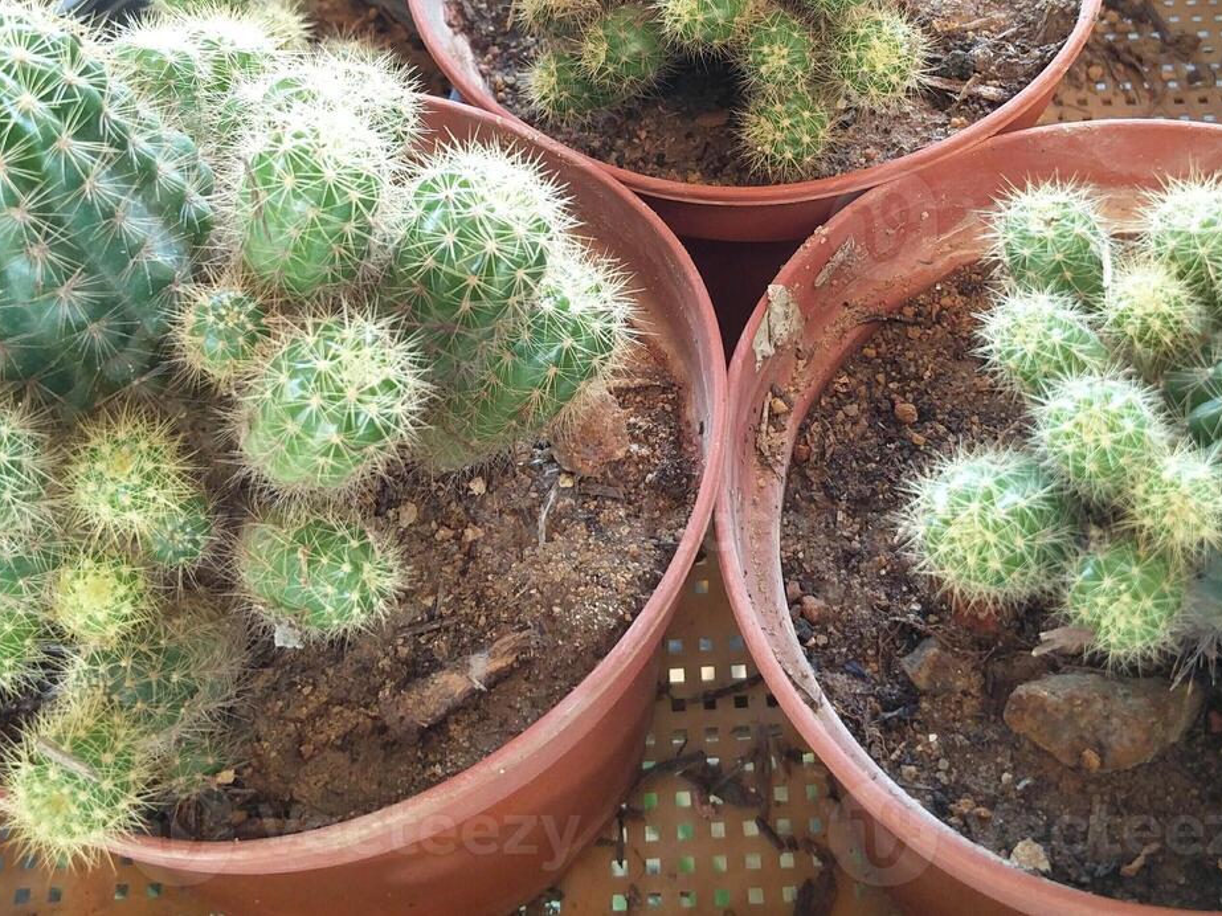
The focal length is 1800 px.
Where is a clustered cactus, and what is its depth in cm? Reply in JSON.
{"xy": [99, 359], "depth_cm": 33.8}
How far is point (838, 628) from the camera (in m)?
0.391
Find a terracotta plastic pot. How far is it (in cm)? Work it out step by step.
Pixel: (781, 200)
Edge pixels: (432, 54), (1088, 25)
Apparent span = sqrt((1088 - 432)^2 + (54 - 25)^2) = 657 px
Actual span ≈ 16.8 cm
Depth = focal length * actual span / apparent span = 1800 * 16.8 / 657 = 46.0 cm
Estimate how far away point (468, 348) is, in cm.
35.4
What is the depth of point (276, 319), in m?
0.332
